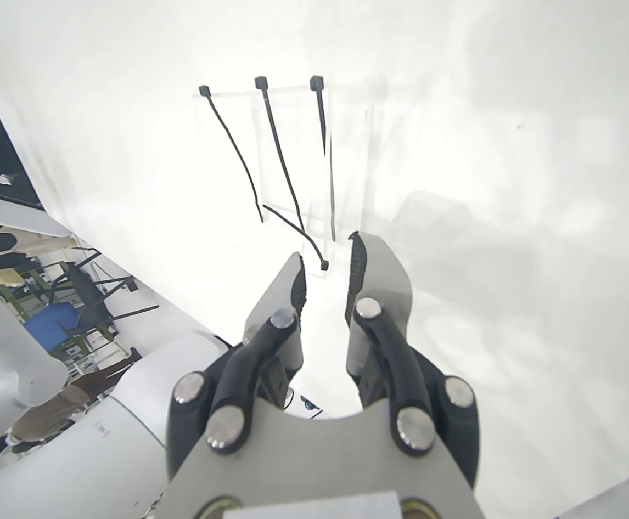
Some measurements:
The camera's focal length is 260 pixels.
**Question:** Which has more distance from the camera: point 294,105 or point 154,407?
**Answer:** point 154,407

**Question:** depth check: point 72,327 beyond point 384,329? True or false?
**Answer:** true

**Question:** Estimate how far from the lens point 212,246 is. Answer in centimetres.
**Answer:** 27.5 centimetres

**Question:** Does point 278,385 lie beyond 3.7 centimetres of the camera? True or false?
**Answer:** true

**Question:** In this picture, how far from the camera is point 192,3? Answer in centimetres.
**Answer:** 16.8 centimetres

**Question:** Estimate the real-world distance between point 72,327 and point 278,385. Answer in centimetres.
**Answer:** 290.1 centimetres

